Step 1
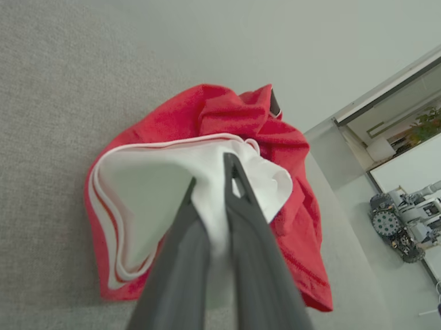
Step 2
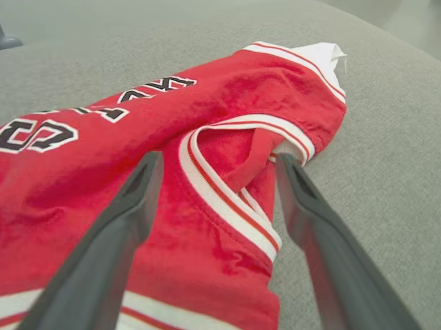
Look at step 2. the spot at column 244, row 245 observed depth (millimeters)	158
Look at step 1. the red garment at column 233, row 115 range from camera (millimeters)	214
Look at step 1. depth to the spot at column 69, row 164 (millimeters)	172
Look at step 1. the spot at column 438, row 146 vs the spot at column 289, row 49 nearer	spot at column 289, row 49
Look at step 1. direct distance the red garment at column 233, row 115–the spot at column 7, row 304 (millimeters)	172
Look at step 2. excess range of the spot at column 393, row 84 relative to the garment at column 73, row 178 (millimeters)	220
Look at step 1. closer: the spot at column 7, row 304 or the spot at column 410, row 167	spot at column 7, row 304
